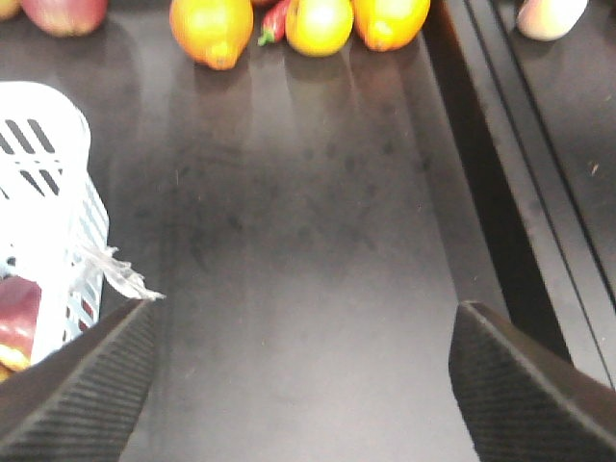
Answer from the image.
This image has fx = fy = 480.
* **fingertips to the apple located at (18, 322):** 31.2 centimetres
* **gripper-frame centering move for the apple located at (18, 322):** 20.8 centimetres to the left, 12.7 centimetres down
